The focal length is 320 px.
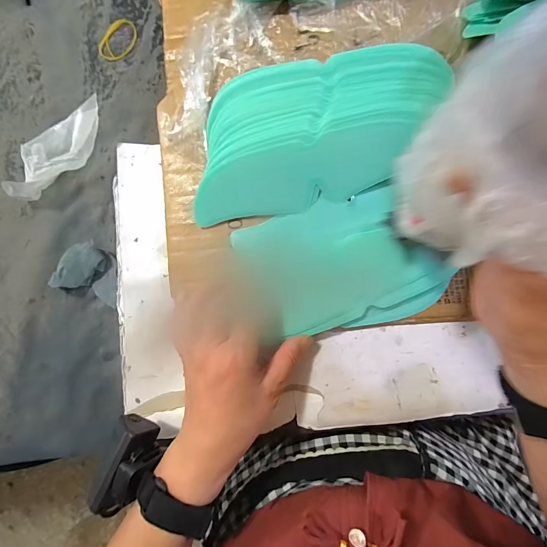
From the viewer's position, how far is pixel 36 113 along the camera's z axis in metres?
0.344

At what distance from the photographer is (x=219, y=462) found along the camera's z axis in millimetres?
243

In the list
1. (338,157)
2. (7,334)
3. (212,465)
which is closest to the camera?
(212,465)

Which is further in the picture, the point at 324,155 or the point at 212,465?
the point at 324,155

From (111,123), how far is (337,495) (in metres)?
0.414

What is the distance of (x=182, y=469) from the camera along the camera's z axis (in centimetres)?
24.6

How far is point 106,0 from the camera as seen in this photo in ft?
1.116

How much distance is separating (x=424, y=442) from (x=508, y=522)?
0.087m

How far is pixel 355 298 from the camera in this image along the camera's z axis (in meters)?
0.303

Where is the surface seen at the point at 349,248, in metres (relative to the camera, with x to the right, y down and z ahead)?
(0.073, -0.024, 0.305)

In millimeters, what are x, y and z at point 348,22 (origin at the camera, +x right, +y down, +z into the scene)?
(75, -252, 319)

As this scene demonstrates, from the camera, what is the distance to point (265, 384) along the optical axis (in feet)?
0.862

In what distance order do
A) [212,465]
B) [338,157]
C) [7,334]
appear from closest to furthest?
[212,465], [338,157], [7,334]

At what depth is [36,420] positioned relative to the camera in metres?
0.326

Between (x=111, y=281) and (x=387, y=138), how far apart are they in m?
0.296

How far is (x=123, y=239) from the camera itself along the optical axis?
0.332 metres

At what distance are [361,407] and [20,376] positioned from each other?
1.125ft

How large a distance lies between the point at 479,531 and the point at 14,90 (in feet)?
1.960

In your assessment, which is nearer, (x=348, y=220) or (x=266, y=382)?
(x=266, y=382)

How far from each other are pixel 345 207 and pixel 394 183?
0.152 feet

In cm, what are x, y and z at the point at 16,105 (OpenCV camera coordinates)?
(-27.8, -18.2, 34.4)

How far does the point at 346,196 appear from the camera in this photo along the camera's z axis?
29.8cm

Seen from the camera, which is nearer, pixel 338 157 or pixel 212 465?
pixel 212 465
